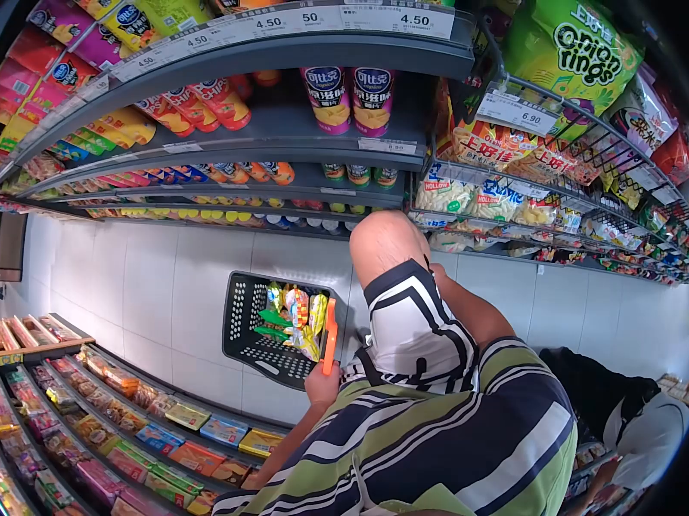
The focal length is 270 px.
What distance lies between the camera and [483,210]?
0.71 meters

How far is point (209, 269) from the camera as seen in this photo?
155.6 centimetres

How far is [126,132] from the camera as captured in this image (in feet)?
1.35

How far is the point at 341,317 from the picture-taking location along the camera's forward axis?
1.49 metres

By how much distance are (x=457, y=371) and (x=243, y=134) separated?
639mm

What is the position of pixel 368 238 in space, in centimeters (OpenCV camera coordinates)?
(3.9, -3.1, 43.1)

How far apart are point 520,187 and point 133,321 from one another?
8.026 ft

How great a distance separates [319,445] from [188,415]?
4.917 ft

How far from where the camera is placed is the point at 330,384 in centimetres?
59.1

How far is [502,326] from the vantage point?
43.3 centimetres

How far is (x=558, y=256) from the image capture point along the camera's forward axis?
3.914 ft

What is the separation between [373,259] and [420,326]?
0.14m

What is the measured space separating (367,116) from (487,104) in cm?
22.6

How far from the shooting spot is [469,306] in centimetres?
49.9

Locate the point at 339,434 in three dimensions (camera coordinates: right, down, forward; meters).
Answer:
(-0.001, 0.263, 0.333)

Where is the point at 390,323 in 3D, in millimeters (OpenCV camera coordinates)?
(80, 113, 444)

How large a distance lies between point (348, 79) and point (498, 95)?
234 mm

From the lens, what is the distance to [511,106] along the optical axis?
19.8 cm
